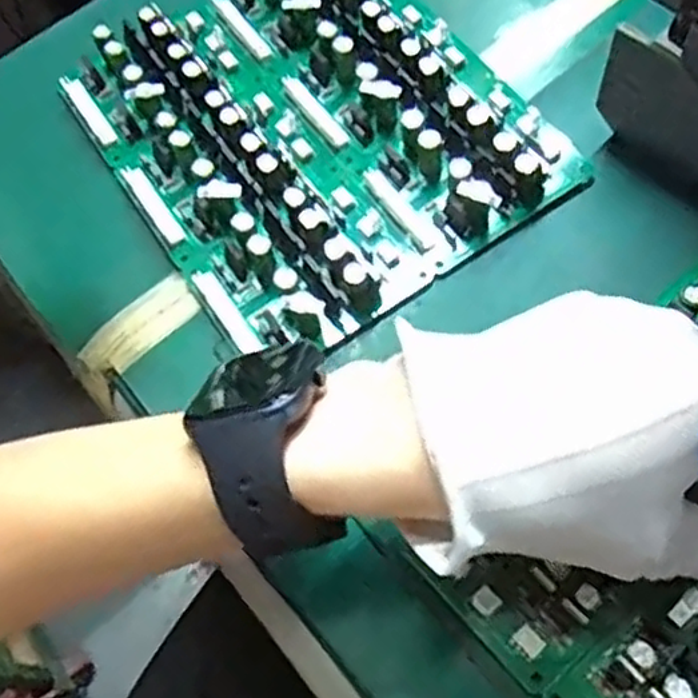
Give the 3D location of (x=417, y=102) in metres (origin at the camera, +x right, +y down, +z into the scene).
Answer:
(0.031, -0.112, 0.363)

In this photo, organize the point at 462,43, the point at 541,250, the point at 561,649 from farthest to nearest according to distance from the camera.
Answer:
1. the point at 462,43
2. the point at 541,250
3. the point at 561,649

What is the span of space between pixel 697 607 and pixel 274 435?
5.83 inches

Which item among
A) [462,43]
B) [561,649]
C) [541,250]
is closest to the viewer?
[561,649]

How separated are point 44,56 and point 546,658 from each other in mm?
359

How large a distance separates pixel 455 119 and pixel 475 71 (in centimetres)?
4.4

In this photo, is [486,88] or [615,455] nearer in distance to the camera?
[615,455]

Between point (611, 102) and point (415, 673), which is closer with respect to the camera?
point (415, 673)

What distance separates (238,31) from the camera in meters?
0.411

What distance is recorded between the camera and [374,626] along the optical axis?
293 mm

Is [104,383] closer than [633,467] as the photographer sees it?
No

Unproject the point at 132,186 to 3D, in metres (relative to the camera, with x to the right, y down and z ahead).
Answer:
(-0.100, -0.075, 0.373)

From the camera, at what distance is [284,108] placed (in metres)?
0.385

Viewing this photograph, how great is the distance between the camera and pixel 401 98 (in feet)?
1.191

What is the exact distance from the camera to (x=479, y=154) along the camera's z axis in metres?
0.346

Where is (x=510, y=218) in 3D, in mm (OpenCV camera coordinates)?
(70, -57, 349)

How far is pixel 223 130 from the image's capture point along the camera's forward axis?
36.6 centimetres

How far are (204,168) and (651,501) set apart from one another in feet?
0.757

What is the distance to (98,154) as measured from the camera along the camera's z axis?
391 mm

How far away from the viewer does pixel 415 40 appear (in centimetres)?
37.7

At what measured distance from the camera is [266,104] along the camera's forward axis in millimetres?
387

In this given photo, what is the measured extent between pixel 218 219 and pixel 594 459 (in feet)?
0.667

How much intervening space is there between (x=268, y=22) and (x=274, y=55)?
2.3cm
